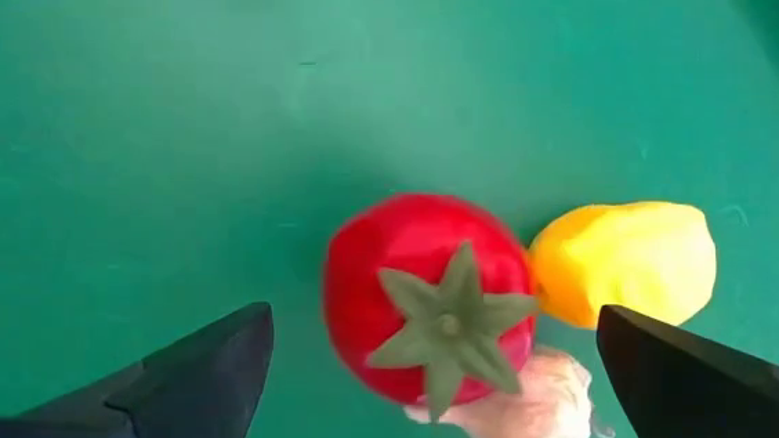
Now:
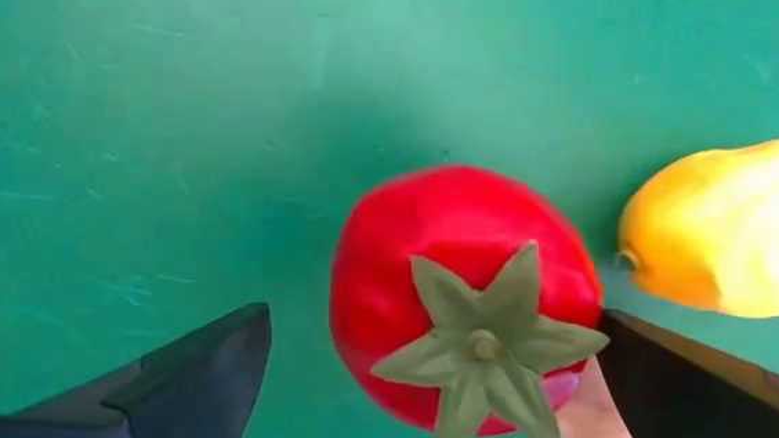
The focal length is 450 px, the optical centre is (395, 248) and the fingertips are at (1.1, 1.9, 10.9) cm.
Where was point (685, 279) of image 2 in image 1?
[568, 298]
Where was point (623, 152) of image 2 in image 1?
[535, 199]
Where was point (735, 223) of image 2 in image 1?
[605, 257]
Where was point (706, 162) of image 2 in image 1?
[591, 213]
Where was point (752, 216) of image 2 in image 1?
[617, 253]
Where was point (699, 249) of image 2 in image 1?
[578, 274]
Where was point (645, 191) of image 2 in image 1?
[547, 231]
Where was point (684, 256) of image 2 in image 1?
[568, 278]
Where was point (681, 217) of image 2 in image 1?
[568, 251]
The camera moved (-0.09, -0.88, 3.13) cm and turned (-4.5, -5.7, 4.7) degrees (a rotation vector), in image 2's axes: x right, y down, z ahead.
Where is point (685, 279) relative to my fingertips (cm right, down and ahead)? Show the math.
In image 1: (568, 298)
Lens distortion: small
Corrected for the turn = (568, 298) rotated by (4.5, 5.7, -4.7) degrees = (623, 247)
Disparity in x = 623 - 685 = -62 px
Pixels from centre = 623 - 395 = 228 px
Depth = (focal length × move right - pixels from centre × move ahead) / disparity = (450 × (-0.09) - 228 × 3.13) / (-62) = (-40.5 - 713.64) / (-62) = -754.14 / (-62) = 12.2 cm
Right of the camera ≈ 8.0 cm
Down from the camera ≈ 0.9 cm
Offset = (right, down, depth) - fingertips = (8.0, 0.9, 12.2) - (1.1, 1.9, 10.9) = (6.9, -1.0, 1.3) cm
Is that point where the fingertips would close? no
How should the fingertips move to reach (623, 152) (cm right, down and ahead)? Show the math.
In image 1: (535, 199)
Lens distortion: small
Corrected for the turn = (535, 199) rotated by (4.5, 5.7, -4.7) degrees = (582, 147)
Disparity in x = 582 - 623 = -41 px
Pixels from centre = 582 - 395 = 187 px
Depth = (focal length × move right - pixels from centre × move ahead) / disparity = (450 × (-0.09) - 187 × 3.13) / (-41) = (-40.5 - 585.31) / (-41) = -625.81 / (-41) = 15.3 cm
Right of the camera = (x - centre x) × depth / focal length = (623 - 395) × 15.3 / 450 = 7.8 cm
Down from the camera = (y - centre y) × depth / focal length = (152 - 248) × 15.3 / 450 = -3.3 cm
Offset = (right, down, depth) - fingertips = (7.8, -3.3, 15.3) - (1.1, 1.9, 10.9) = (6.7, -5.2, 4.4) cm
Is that point where the fingertips would close? no
